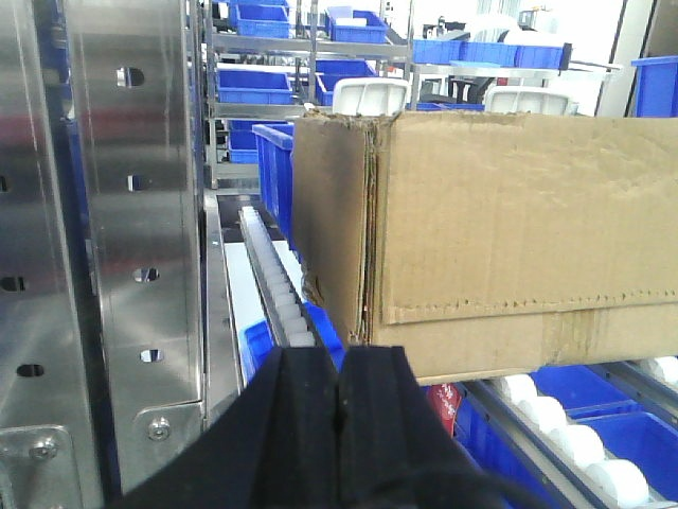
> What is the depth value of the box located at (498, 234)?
35.7 cm
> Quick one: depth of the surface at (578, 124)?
34.6 cm
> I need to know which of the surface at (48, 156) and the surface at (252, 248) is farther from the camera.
the surface at (252, 248)
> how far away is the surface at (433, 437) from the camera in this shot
8.1 cm
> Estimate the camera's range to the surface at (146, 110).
23.5 cm
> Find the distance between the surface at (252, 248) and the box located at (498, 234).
46.4 cm
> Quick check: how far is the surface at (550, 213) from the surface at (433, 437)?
31.3 cm
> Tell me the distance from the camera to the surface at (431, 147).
33.1 cm
